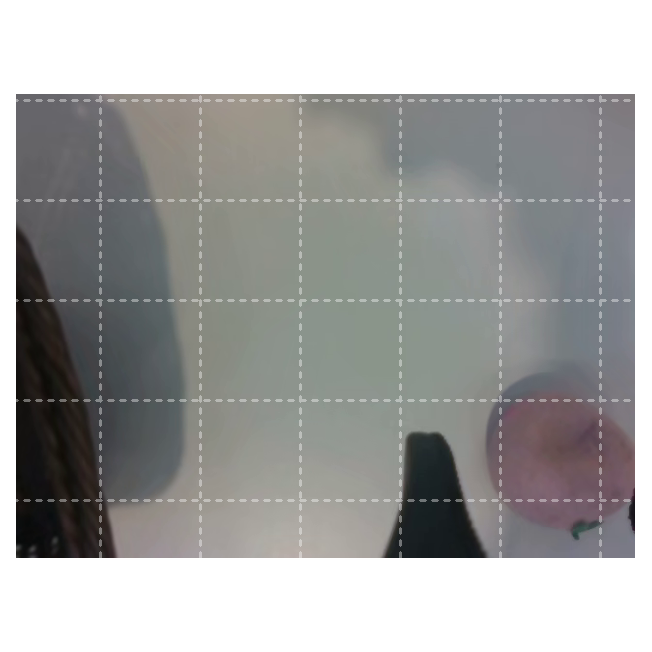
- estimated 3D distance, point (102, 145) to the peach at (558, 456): 33.1 cm
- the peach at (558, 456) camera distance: 29.6 cm
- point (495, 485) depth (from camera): 30.2 cm
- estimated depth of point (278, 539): 30.6 cm
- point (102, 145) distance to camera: 30.4 cm
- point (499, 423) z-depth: 30.4 cm
